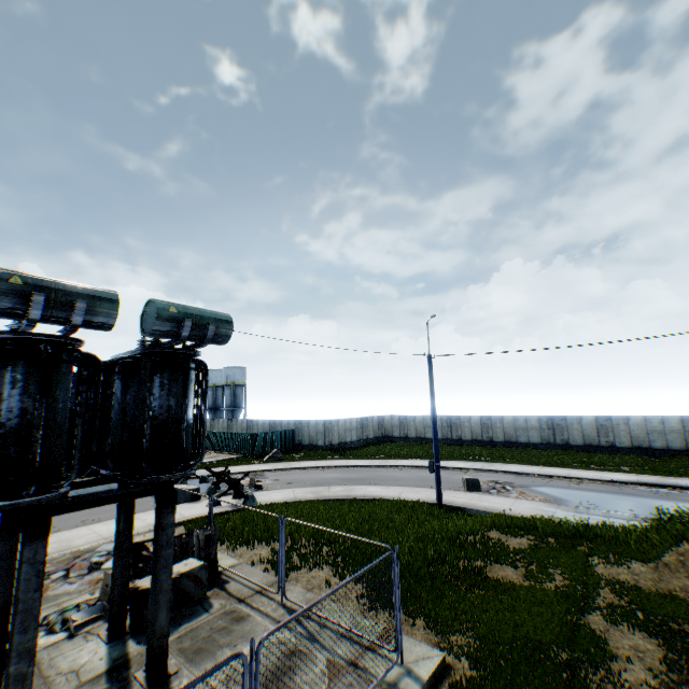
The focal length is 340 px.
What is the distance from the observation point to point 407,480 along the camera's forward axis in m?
24.3

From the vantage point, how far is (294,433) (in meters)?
42.2

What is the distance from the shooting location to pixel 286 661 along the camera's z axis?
7.19 m

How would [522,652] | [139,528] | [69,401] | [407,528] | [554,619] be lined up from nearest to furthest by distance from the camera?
[69,401] → [522,652] → [554,619] → [407,528] → [139,528]

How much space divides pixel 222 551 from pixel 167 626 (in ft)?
21.3

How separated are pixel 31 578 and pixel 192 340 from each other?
4.77 metres

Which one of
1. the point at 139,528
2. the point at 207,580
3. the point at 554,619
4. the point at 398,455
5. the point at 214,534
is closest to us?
the point at 554,619

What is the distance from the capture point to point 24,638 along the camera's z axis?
5.50 metres

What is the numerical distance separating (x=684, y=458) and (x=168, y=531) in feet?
123

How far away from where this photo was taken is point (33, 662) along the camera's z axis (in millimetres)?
5547

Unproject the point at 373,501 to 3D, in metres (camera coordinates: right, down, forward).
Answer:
(1.53, 8.43, 18.53)

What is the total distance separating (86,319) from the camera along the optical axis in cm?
610

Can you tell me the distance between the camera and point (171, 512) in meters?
7.44

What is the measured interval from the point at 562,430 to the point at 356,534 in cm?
3081

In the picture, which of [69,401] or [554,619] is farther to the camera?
[554,619]

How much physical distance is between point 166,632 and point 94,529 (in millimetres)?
11608

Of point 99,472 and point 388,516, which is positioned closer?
point 388,516

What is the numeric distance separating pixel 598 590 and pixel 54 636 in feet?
43.7

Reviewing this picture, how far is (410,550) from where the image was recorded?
11.8 metres

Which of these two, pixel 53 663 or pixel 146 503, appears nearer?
pixel 53 663

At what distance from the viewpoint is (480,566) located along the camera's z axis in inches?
384

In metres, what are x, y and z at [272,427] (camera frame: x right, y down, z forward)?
(-9.32, 10.86, 44.84)

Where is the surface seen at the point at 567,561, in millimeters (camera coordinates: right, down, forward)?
(6530, 6341, 10070)
